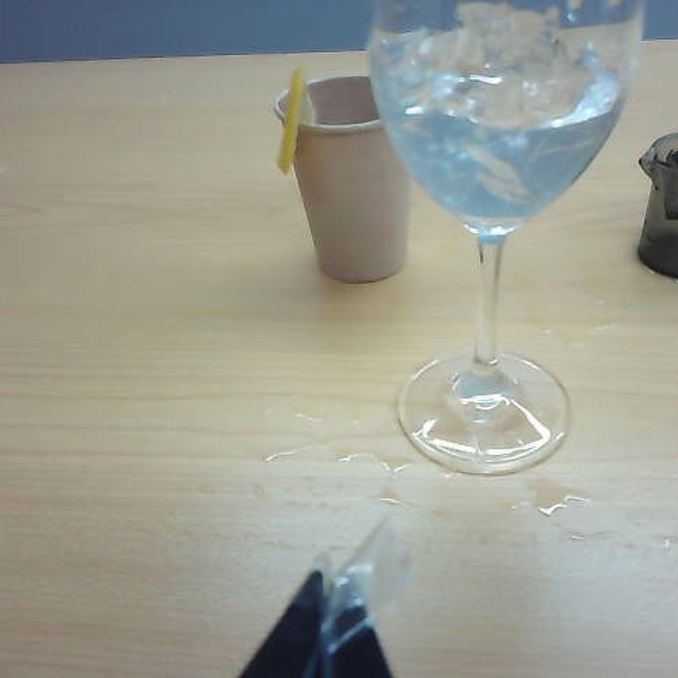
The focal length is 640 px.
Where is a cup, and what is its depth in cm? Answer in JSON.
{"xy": [349, 173], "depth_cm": 31.2}
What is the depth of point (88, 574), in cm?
22.7
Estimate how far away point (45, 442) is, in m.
0.277
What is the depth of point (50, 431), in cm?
28.2
